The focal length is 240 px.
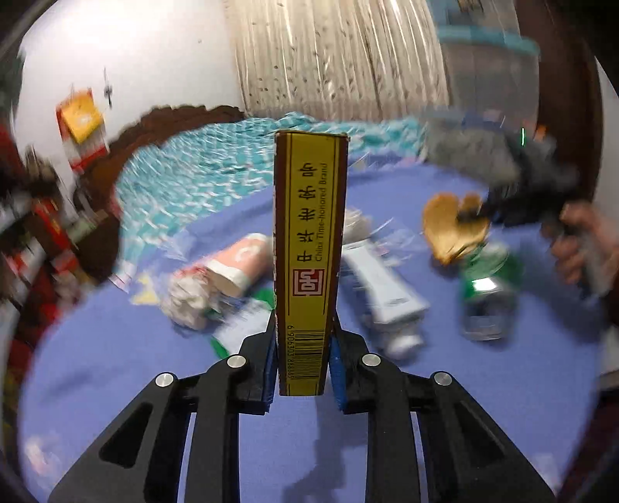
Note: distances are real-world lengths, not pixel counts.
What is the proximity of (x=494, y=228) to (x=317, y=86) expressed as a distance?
1.626 meters

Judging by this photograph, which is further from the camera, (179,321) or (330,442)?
(179,321)

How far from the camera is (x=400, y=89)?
1038mm

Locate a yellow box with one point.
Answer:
[310, 248]

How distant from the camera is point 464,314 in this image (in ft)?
0.679

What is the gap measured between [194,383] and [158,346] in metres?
0.220

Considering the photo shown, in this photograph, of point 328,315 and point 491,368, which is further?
point 491,368

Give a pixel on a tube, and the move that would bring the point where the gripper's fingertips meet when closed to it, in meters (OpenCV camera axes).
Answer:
[381, 286], offset (0.067, -0.012, 0.065)

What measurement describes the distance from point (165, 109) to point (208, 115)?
0.438m

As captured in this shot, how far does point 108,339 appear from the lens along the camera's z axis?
24.8cm

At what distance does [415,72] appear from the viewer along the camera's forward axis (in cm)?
89.8

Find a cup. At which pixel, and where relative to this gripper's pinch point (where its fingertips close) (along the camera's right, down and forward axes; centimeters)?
(240, 263), offset (-7.4, -3.1, 14.3)

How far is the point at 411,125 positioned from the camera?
79.9 cm

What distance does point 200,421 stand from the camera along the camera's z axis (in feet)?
0.163

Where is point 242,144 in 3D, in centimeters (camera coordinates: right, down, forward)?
(-43.5, -83.1, 151.4)

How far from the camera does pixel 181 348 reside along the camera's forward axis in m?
0.229

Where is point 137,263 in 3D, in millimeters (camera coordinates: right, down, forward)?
(-355, 7, 419)

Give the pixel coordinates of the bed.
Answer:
[503,406]

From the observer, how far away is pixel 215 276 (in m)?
0.264

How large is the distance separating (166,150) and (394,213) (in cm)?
182.8

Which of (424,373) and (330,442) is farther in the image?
(424,373)
